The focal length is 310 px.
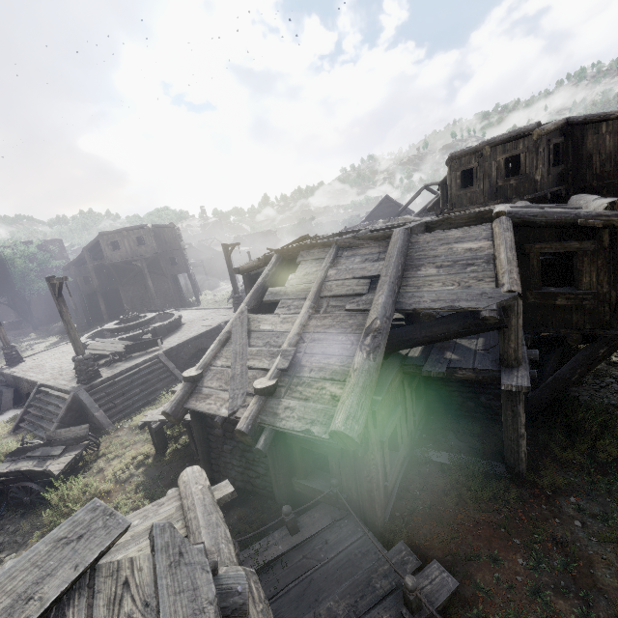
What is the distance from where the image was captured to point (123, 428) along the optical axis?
40.8 feet

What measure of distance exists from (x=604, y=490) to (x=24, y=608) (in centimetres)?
932

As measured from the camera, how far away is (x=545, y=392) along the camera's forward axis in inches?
330

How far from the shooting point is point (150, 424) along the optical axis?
996 centimetres

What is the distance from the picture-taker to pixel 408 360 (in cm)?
771

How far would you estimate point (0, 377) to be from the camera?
1806 centimetres

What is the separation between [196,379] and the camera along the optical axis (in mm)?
8062

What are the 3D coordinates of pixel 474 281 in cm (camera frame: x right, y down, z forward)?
(358, -59, 667)

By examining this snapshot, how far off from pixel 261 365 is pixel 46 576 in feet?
18.2

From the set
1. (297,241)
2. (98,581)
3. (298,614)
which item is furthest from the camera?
(297,241)

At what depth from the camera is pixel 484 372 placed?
6758mm

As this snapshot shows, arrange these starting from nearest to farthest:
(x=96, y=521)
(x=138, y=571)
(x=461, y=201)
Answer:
(x=138, y=571)
(x=96, y=521)
(x=461, y=201)

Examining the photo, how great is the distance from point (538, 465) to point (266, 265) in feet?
33.5

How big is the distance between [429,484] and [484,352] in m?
3.39

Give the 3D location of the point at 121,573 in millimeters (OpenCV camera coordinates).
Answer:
(-1309, 1841, 2154)

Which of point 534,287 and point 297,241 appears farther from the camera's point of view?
point 297,241

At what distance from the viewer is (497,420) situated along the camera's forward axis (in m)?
9.02

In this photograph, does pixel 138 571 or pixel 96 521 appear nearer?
pixel 138 571

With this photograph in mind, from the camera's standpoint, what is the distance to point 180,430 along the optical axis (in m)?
11.4

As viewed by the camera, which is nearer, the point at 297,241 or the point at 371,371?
the point at 371,371

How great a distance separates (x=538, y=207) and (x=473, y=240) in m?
3.28

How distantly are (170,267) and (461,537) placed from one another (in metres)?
35.6

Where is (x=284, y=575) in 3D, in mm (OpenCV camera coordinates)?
(-456, 4923, 5719)
